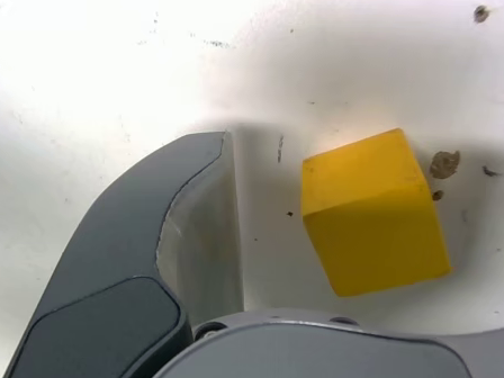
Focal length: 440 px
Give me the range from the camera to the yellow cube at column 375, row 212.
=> approx. 14.2 centimetres
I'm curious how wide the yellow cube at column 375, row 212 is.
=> approx. 4.0 centimetres
